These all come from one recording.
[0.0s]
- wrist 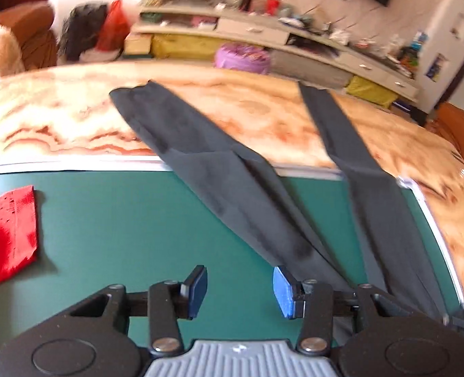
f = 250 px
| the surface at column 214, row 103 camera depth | 40 cm |
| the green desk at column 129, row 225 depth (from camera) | 22 cm |
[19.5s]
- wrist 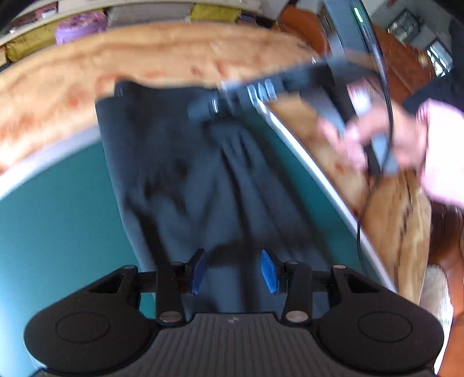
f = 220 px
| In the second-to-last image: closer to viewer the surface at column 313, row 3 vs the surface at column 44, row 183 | The surface at column 44, row 183 |
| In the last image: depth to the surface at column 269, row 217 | 21 cm |
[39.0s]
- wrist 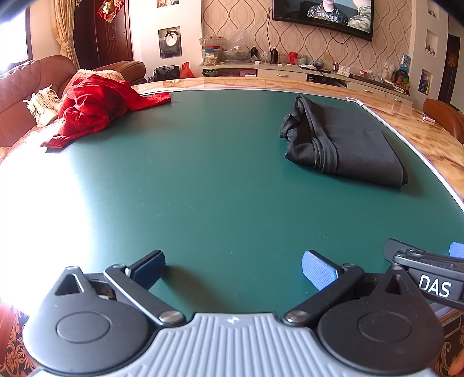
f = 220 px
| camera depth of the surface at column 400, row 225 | 18 cm |
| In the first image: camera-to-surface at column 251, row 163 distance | 30 cm |
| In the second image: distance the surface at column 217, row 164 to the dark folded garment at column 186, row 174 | 4 cm |
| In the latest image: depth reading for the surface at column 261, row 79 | 69 cm |
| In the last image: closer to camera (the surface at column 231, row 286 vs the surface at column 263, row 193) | The surface at column 231, row 286 |
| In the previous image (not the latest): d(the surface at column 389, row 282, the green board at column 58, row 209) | 45 cm |
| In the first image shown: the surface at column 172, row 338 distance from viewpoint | 6 cm |
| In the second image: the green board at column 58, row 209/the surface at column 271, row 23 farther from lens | The surface at column 271, row 23 |
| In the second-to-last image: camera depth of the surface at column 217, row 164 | 21 cm |
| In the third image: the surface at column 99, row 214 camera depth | 19 cm |
